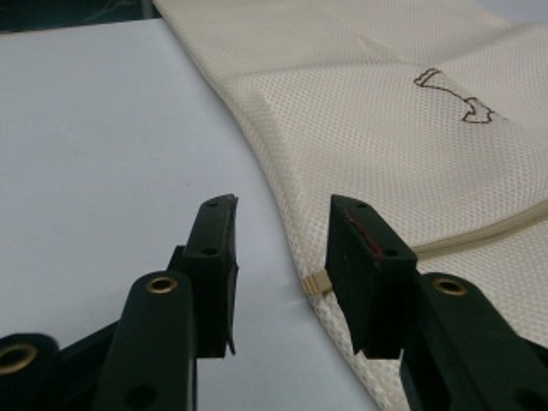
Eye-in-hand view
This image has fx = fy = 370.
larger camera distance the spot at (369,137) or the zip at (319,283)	The spot at (369,137).
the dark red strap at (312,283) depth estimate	Dark red strap not visible.
